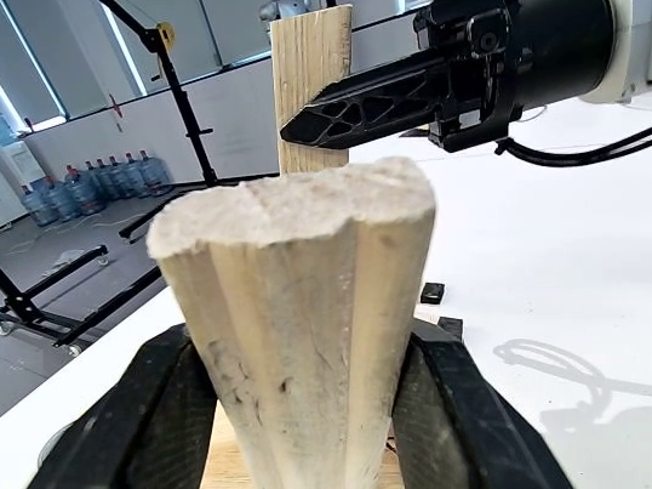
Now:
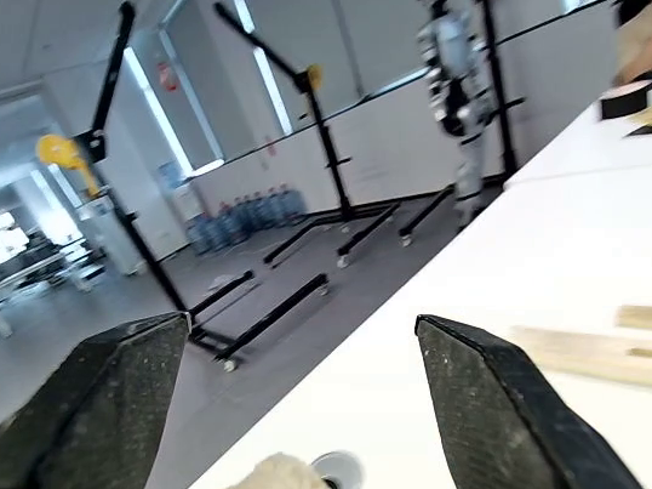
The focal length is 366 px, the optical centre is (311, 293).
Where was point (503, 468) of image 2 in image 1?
on the gripper
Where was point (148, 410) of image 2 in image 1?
on the gripper
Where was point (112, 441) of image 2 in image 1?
on the gripper
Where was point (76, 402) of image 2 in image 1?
on the gripper
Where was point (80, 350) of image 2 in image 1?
on the gripper
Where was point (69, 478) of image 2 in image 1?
on the gripper
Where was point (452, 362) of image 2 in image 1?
on the gripper
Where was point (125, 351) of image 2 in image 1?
on the gripper
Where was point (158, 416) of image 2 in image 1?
on the gripper
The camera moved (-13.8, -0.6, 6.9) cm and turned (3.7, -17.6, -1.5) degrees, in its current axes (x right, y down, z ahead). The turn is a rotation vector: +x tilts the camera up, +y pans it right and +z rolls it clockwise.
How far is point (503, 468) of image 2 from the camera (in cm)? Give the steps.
Same point in image 1: it moves with the camera, so can't triangulate
Depth ≈ 6.1 cm
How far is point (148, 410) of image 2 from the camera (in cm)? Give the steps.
Same point in image 1: it moves with the camera, so can't triangulate
Depth ≈ 7.8 cm
